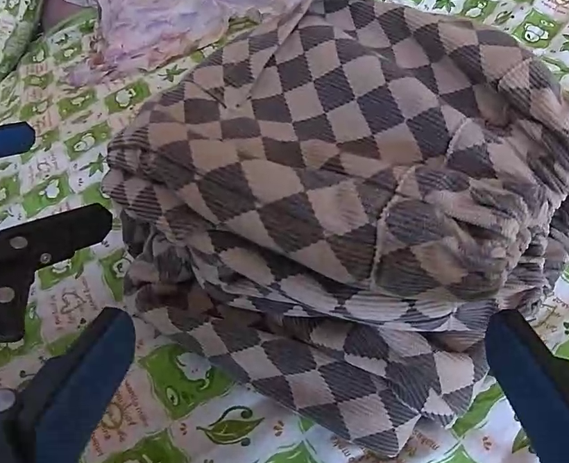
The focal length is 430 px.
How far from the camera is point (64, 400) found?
77mm

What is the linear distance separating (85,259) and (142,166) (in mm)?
125

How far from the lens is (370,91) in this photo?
0.151m

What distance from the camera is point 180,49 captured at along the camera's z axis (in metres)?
0.405

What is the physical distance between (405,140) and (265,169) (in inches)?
2.05

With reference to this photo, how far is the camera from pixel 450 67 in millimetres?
144

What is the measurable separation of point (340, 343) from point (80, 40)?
0.537 metres

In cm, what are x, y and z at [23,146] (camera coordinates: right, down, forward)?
(-15.8, -4.7, 21.9)

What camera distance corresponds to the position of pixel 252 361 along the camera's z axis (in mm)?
165

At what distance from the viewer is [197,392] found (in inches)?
7.28

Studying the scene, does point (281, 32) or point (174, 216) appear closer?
point (174, 216)

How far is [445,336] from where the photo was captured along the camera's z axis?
0.476 feet

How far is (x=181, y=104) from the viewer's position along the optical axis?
7.17 inches

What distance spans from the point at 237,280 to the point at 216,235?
0.029 metres

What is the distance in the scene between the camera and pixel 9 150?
0.212 meters

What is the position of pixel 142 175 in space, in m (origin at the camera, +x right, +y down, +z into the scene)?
(-0.059, -0.022, 0.169)

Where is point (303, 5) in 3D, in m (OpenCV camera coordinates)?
(0.008, -0.106, 0.181)

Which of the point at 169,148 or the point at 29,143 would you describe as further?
the point at 29,143

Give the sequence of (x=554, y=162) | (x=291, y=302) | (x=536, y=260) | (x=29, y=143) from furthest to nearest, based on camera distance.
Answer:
(x=29, y=143) → (x=291, y=302) → (x=536, y=260) → (x=554, y=162)

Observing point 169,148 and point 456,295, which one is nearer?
point 456,295

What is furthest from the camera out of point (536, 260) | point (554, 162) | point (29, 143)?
point (29, 143)

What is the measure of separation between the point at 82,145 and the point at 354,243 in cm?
29.7

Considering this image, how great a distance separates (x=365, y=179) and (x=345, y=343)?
2.39 inches
